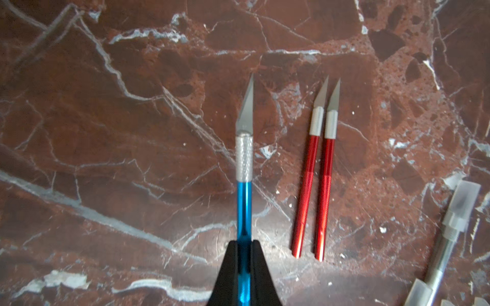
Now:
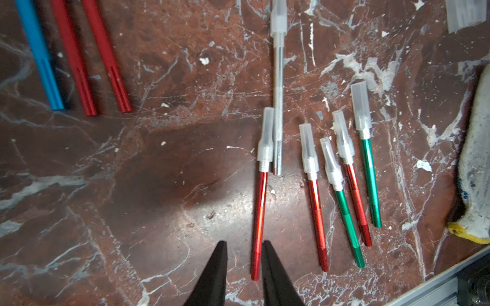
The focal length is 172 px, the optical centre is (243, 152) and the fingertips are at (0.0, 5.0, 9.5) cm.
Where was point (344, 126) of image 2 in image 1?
out of view
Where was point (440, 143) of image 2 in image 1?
out of view
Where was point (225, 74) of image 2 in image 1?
[394, 243]
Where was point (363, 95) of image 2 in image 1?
out of view
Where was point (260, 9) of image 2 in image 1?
[439, 200]
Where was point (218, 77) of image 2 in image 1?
[388, 244]
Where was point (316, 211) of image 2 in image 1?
out of view
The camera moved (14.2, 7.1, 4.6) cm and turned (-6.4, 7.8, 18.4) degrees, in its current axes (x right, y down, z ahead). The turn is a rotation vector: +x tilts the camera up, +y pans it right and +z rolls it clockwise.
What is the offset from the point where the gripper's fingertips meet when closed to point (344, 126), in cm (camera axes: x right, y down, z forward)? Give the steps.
Same point in image 1: out of view, so can't triangulate
Estimated depth: about 14.9 cm
Right of the camera: about 8.8 cm
Down from the camera: about -2.1 cm
From the fingertips = (right, down, depth) - fingertips = (8.8, -2.1, 14.9) - (0.0, 5.0, 9.5) = (8.8, -7.1, 5.4) cm
If I closed now, would that point be between the fingertips? no
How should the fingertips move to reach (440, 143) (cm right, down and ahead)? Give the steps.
Same point in image 1: out of view, so can't triangulate
Estimated depth: about 20.0 cm
Right of the camera: about 23.0 cm
Down from the camera: about -0.9 cm
From the fingertips = (right, down, depth) - fingertips = (23.0, -0.9, 20.0) - (0.0, 5.0, 9.5) = (23.0, -5.9, 10.5) cm
If I closed now, would that point be between the fingertips? no
